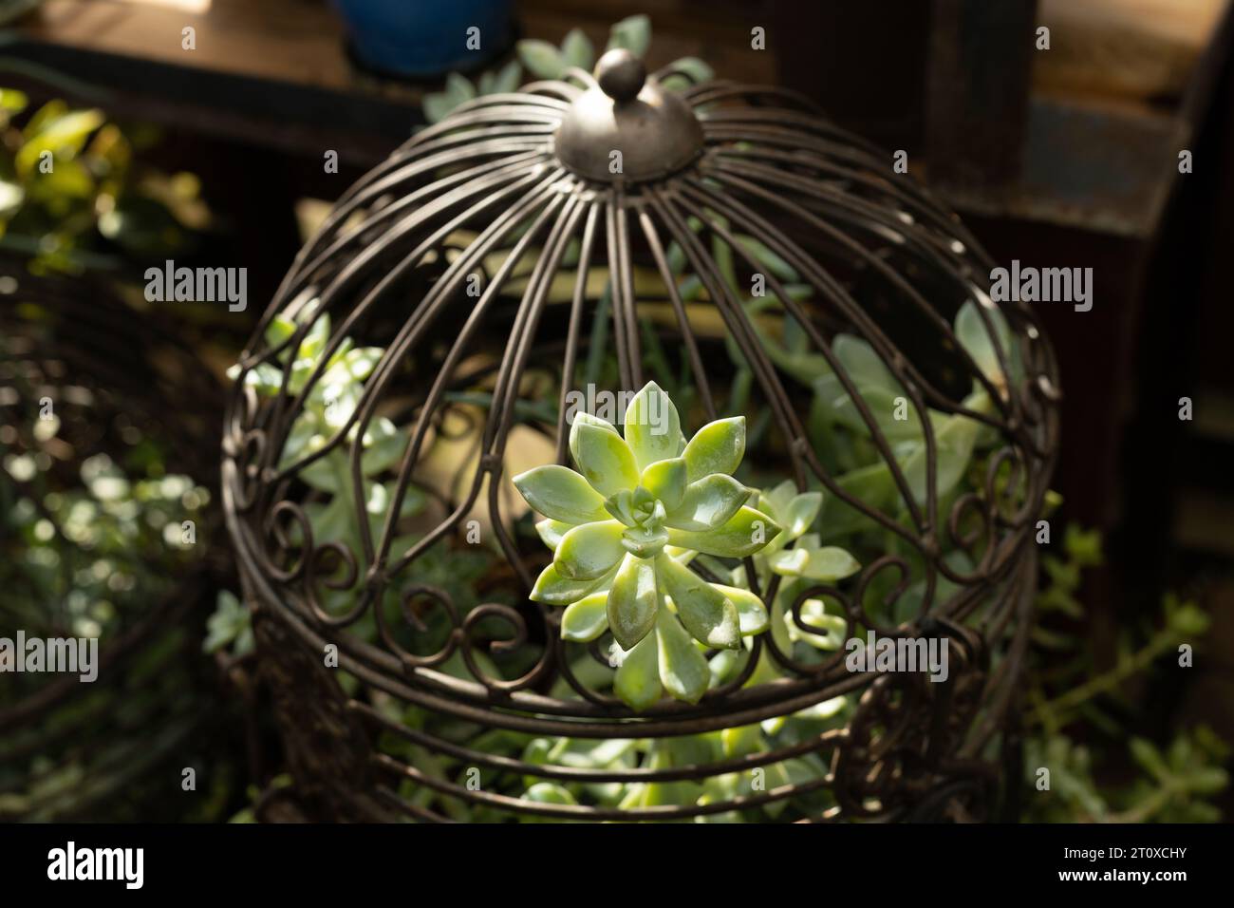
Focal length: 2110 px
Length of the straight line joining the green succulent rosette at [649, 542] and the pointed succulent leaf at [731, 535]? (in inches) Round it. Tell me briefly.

The distance is about 1 inch.

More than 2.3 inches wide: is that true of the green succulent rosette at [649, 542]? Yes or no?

Yes

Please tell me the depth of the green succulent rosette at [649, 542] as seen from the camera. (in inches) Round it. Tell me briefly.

It's 23 inches away.

